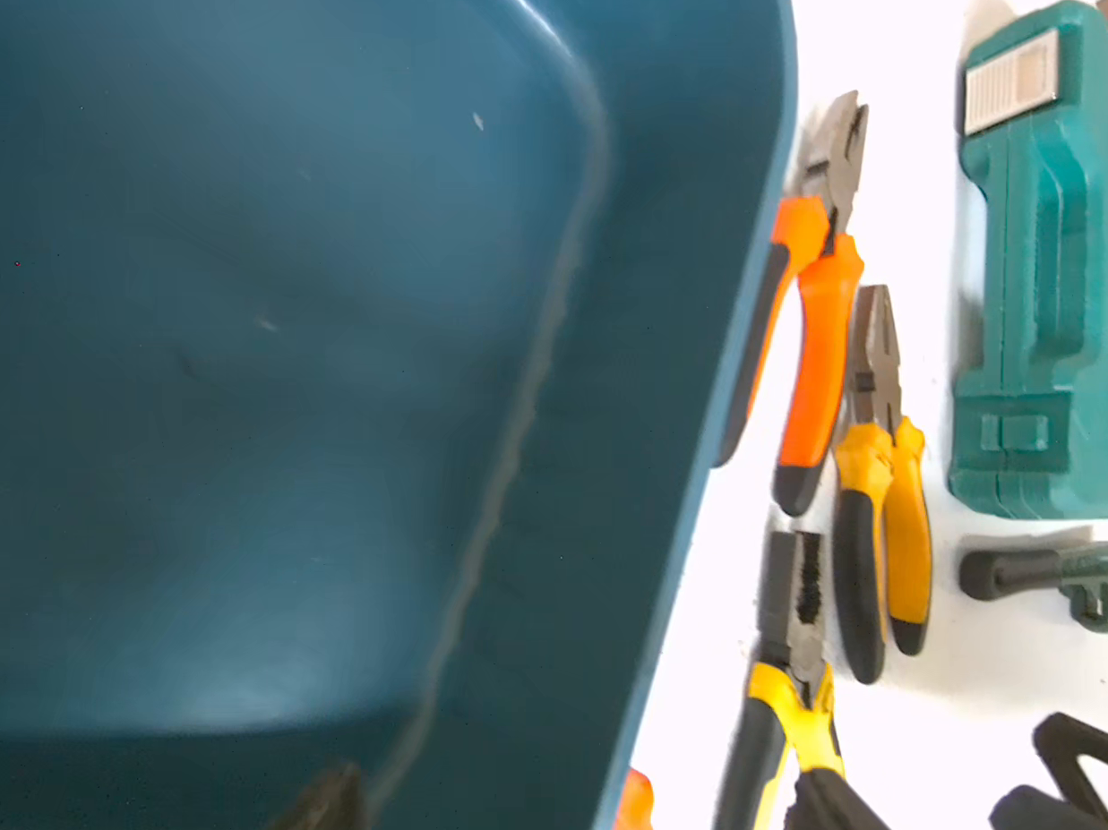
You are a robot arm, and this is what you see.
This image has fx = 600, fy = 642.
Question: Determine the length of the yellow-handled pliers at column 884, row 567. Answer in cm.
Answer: 15.6 centimeters.

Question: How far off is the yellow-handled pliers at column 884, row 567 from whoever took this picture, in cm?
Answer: 27.3 centimeters.

